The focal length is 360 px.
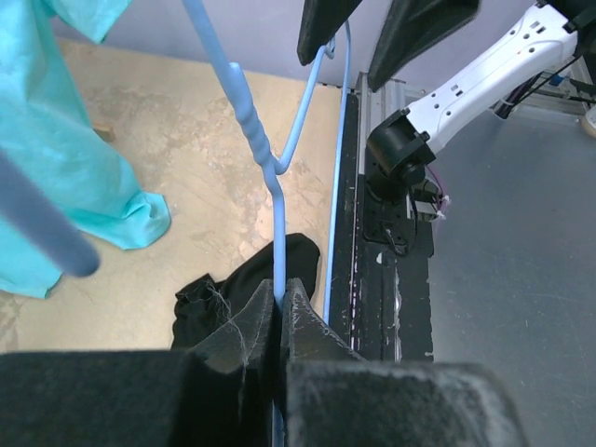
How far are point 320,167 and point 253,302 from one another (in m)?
0.534

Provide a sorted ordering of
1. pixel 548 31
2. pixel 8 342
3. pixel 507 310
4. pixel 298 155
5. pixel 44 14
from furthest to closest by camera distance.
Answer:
1. pixel 298 155
2. pixel 507 310
3. pixel 8 342
4. pixel 548 31
5. pixel 44 14

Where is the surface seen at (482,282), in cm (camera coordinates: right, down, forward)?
(27.4, 8.5, 54.8)

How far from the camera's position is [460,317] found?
0.515 meters

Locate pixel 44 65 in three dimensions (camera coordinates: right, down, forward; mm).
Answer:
(-268, -167, 371)

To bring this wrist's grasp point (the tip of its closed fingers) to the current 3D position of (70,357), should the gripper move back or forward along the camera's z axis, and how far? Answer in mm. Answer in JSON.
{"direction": "back", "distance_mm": 115}

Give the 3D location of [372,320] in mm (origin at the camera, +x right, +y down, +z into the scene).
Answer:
(97, 130, 500)

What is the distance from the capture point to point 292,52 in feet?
2.389

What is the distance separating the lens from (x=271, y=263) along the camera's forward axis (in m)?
0.487

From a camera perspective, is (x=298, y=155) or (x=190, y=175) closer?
(x=190, y=175)

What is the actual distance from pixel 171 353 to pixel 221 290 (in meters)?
0.426

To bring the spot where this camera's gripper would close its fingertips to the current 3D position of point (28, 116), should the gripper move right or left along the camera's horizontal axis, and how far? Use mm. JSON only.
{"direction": "left", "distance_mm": 277}

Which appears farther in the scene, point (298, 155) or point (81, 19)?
point (298, 155)

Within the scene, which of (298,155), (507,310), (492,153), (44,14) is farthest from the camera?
(492,153)

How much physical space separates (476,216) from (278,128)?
0.380m

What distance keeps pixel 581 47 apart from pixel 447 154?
0.928 feet

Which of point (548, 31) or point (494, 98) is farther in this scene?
point (494, 98)

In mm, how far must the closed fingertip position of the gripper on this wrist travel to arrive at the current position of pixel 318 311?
367

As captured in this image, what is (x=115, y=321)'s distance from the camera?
459 mm

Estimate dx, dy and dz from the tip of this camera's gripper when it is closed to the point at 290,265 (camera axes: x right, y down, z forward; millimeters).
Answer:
(-9, 29, 354)

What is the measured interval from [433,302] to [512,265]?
6.25 inches

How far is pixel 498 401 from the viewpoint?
31 millimetres

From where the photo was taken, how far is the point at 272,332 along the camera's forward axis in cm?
10.1

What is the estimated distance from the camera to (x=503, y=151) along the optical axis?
0.700 meters

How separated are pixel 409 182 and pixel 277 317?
1.420ft

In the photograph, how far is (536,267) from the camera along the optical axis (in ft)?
1.884

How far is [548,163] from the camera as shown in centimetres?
70.0
